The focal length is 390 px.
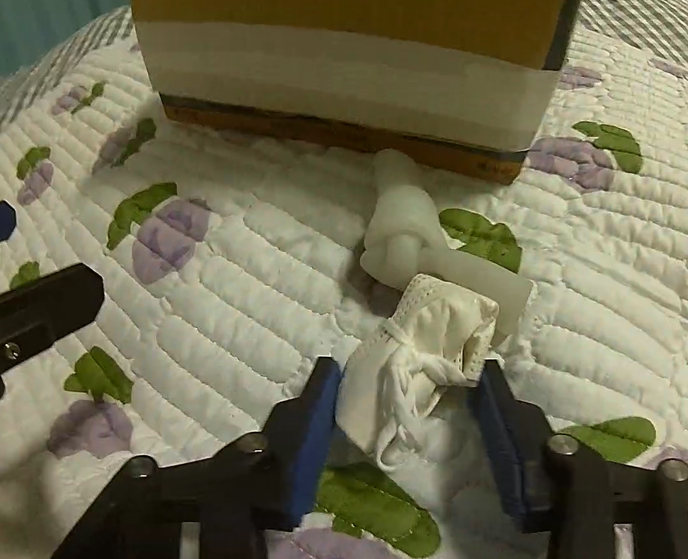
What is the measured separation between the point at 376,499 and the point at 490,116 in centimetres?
14.1

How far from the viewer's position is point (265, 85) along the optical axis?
6.37 inches

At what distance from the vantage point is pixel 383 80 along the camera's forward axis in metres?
0.141

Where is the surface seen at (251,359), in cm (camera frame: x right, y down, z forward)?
(-3.3, 2.8, 13.7)

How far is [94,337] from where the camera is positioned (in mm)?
158

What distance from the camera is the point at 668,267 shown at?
0.395 ft

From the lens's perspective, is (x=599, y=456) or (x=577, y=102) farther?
(x=577, y=102)

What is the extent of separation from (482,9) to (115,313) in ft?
0.626

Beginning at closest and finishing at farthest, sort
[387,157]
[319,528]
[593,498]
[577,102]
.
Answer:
[593,498] → [319,528] → [387,157] → [577,102]

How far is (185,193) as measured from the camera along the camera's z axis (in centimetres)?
18.3

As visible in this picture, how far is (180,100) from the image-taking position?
0.196m

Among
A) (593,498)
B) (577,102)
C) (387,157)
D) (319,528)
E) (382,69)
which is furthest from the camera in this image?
(577,102)

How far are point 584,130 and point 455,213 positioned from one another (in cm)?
10.1

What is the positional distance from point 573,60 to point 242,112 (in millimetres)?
241

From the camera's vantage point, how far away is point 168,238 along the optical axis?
0.170 m

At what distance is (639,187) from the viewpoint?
14.4 cm

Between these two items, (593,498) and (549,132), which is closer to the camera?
(593,498)

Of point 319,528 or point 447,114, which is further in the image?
point 447,114

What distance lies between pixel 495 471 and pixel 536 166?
14.6 centimetres

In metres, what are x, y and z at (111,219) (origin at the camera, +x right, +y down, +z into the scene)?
(-0.129, -0.031, 0.189)

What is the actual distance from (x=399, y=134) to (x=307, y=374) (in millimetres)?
106

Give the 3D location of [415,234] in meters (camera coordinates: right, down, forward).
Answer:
(0.024, -0.015, 0.130)

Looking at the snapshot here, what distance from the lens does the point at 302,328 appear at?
0.459 ft
